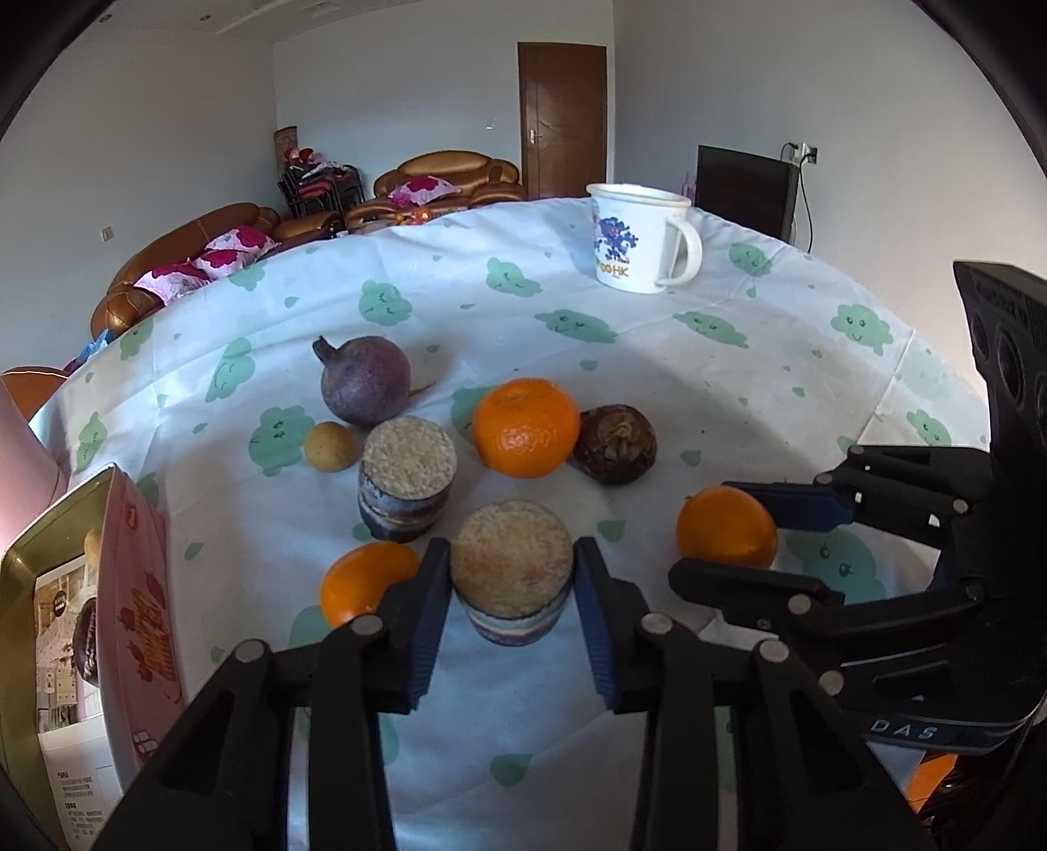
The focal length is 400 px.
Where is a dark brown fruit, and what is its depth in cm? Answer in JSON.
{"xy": [616, 447], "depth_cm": 17.0}
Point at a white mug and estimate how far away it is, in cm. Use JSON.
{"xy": [641, 226], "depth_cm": 29.6}
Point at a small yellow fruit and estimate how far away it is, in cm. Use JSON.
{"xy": [332, 450], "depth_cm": 18.1}
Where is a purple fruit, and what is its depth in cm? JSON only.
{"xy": [365, 385], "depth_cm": 19.0}
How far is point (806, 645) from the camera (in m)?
0.074
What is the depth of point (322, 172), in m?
2.836
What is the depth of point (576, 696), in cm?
11.3
